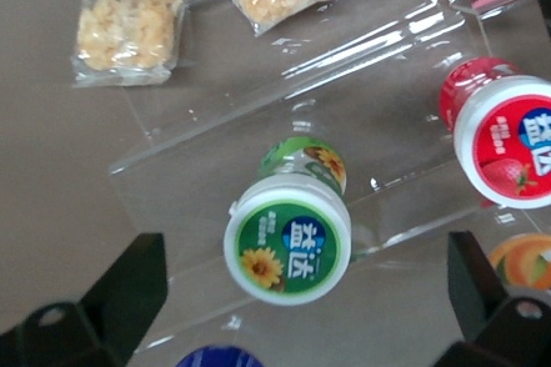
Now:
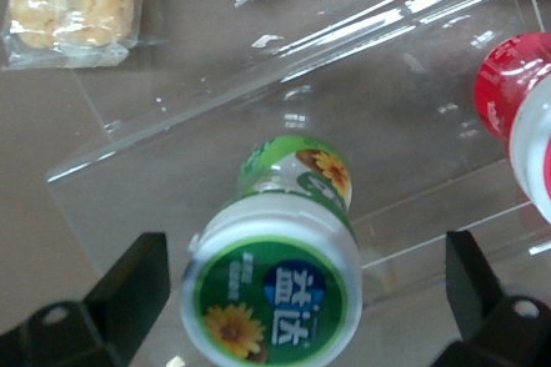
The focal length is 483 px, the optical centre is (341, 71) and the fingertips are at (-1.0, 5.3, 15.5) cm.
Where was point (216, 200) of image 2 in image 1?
[241, 187]
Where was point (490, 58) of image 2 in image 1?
[450, 77]
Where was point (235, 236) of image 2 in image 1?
[262, 200]
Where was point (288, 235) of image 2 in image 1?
[299, 199]
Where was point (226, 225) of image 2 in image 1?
[256, 193]
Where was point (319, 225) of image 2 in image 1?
[321, 194]
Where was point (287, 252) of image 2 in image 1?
[299, 211]
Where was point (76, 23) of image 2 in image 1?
[131, 50]
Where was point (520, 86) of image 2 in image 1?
[464, 97]
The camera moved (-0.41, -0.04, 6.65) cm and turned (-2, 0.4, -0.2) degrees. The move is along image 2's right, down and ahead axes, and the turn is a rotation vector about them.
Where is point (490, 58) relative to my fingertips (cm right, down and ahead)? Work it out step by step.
Same point in image 1: (450, 77)
Lens distortion: small
Corrected for the turn = (450, 77) rotated by (2, -0.4, 0.2) degrees = (446, 61)
Shift in x = 446 - 490 = -44 px
Pixels from centre = 446 - 341 = 105 px
Depth = (focal length × move right - pixels from centre × move ahead) / shift = (483 × (-0.41) - 105 × 6.65) / (-44) = (-198.03 - 698.25) / (-44) = -896.28 / (-44) = 20.4 cm
Right of the camera = (x - centre x) × depth / focal length = (490 - 341) × 20.4 / 483 = 6.3 cm
Down from the camera = (y - centre y) × depth / focal length = (58 - 71) × 20.4 / 483 = -0.5 cm
Offset = (right, down, depth) - fingertips = (6.3, -0.5, 20.4) - (-1.0, 5.3, 15.5) = (7.3, -5.8, 4.9) cm
If I closed now, would that point be between the fingertips? no
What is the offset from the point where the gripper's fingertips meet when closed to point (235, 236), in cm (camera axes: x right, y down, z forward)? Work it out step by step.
Same point in image 1: (262, 200)
Lens distortion: small
Corrected for the turn = (262, 200) rotated by (2, -0.4, 0.2) degrees = (259, 182)
Shift in y = 182 - 236 = -54 px
Pixels from centre = 182 - 71 = 111 px
Depth = (focal length × move down - pixels from centre × move ahead) / shift = (483 × (-0.04) - 111 × 6.65) / (-54) = (-19.32 - 738.15) / (-54) = -757.47 / (-54) = 14.0 cm
Right of the camera = (x - centre x) × depth / focal length = (235 - 341) × 14.0 / 483 = -3.1 cm
Down from the camera = (y - centre y) × depth / focal length = (236 - 71) × 14.0 / 483 = 4.8 cm
Offset = (right, down, depth) - fingertips = (-3.1, 4.8, 14.0) - (-1.0, 5.3, 15.5) = (-2.1, -0.5, -1.5) cm
If I closed now, would that point be between the fingertips? maybe
